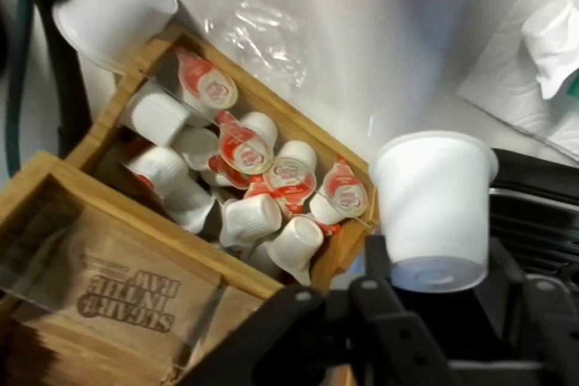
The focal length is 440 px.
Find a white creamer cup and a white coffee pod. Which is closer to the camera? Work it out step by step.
White creamer cup: pixel (435, 166), depth ≈ 15.6 cm
White coffee pod: pixel (251, 215), depth ≈ 29.0 cm
Comparison: 15.6 < 29.0
Answer: white creamer cup
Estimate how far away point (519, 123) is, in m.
0.269
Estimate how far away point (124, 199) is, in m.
0.181
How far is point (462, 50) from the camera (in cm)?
25.0
